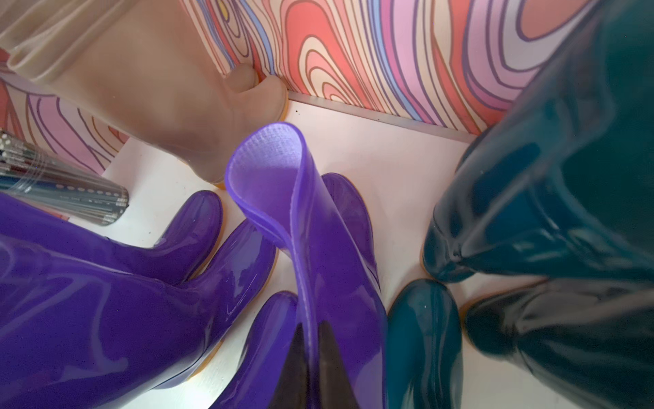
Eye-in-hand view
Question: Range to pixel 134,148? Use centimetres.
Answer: Around 53.0 centimetres

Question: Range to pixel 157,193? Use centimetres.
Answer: Around 46.7 centimetres

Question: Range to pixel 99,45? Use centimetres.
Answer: Around 21.4 centimetres

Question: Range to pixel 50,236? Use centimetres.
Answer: Around 20.7 centimetres

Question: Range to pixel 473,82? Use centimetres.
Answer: Around 33.5 centimetres

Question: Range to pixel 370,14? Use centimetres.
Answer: Around 32.4 centimetres

